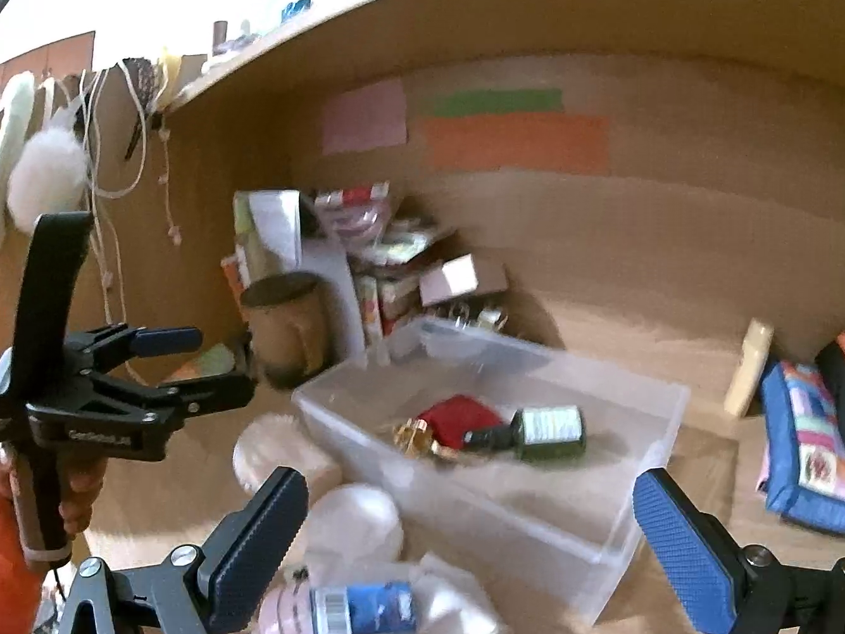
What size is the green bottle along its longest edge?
Roughly 9.4 centimetres.

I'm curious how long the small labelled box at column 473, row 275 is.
Roughly 9.5 centimetres.

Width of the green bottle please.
Roughly 4.0 centimetres.

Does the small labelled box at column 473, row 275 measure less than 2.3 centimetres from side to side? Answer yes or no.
No.

